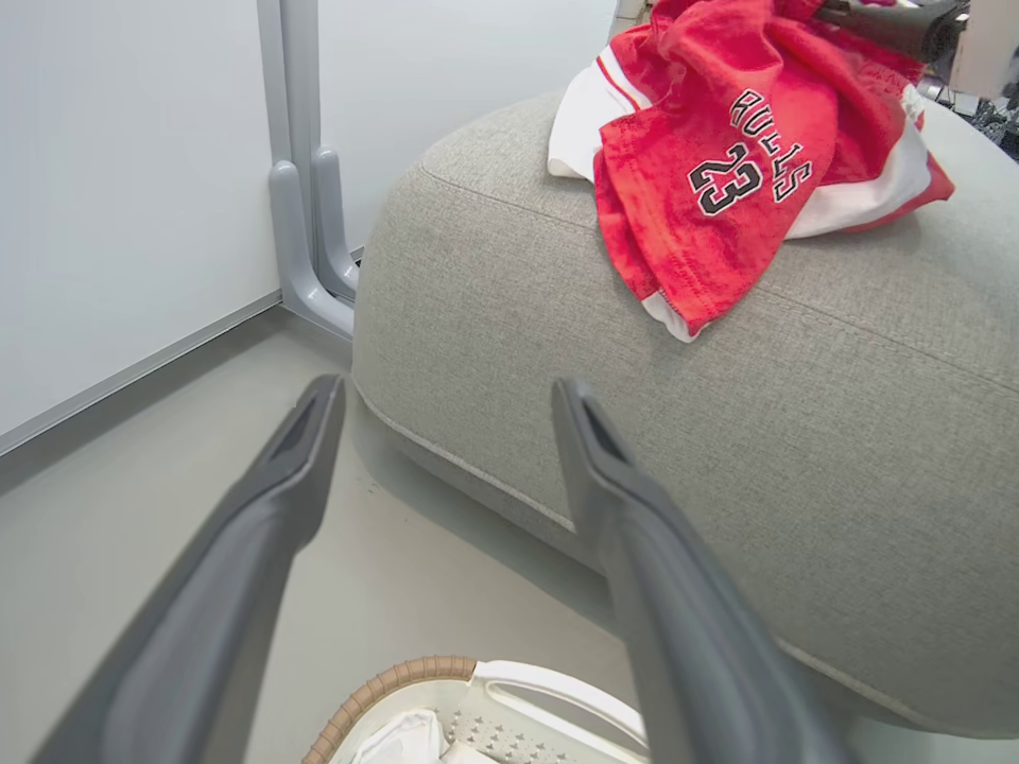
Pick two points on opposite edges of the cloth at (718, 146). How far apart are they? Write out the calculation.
Real span ≈ 19.3 cm
Edge pixels: (597, 214), (889, 51)
Span in the image = √((889 - 597)² + (214 - 51)²) = 334 px
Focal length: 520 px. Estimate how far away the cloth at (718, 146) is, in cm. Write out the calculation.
Distance = focal length × real span / span in the image = 520 × 19.3 / 334 = 30.0 cm
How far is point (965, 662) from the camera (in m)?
0.271
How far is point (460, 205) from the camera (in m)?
0.358
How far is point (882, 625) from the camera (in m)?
0.287
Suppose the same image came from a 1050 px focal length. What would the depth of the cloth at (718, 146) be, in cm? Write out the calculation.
Distance = focal length × real span / span in the image = 1050 × 19.3 / 334 = 60.7 cm
